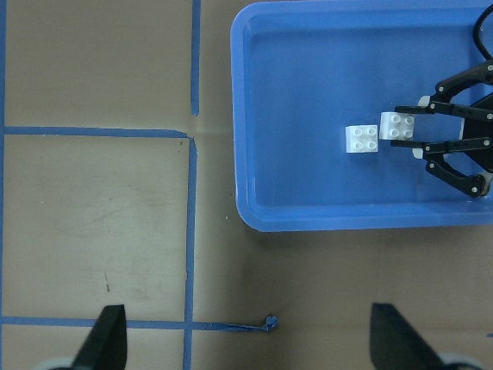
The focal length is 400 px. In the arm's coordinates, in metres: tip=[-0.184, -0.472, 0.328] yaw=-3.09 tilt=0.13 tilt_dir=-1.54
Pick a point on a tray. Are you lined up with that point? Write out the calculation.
Tray: at (319, 65)
Going straight down, the gripper lands at: (231, 215)
Gap right in the picture ≈ 0.111 m
Gap up in the picture ≈ 0.180 m
Picture right, in the arm's axes = (cos(yaw), sin(yaw)) = (cos(-3.09), sin(-3.09)) = (-0.999, -0.052)
Picture up, in the arm's axes = (-sin(yaw), cos(yaw)) = (0.052, -0.999)
Move = gap right × picture right + gap up × picture up = 0.111 × (-0.999, -0.052) + 0.180 × (0.052, -0.999) = (-0.102, -0.186) m
Target = tip + move = (-0.184, -0.472) + (-0.102, -0.186) = (-0.286, -0.658) m
Distance to move = √((-0.102)² + (-0.186)²) = 0.212 m
Lined up (within 0.02 m)? 0.212 ≥ 0.02, so no
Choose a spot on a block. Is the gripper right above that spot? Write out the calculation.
Block: at (361, 137)
Going straight down, the gripper lands at: (231, 215)
Gap right in the picture ≈ 0.155 m
Gap up in the picture ≈ 0.091 m
Picture right, in the arm's axes = (cos(yaw), sin(yaw)) = (cos(-3.09), sin(-3.09)) = (-0.999, -0.052)
Picture up, in the arm's axes = (-sin(yaw), cos(yaw)) = (0.052, -0.999)
Move = gap right × picture right + gap up × picture up = 0.155 × (-0.999, -0.052) + 0.091 × (0.052, -0.999) = (-0.150, -0.099) m
Target = tip + move = (-0.184, -0.472) + (-0.150, -0.099) = (-0.334, -0.571) m
Distance to move = √((-0.150)² + (-0.099)²) = 0.180 m
Lined up (within 0.02 m)? 0.180 ≥ 0.02, so no
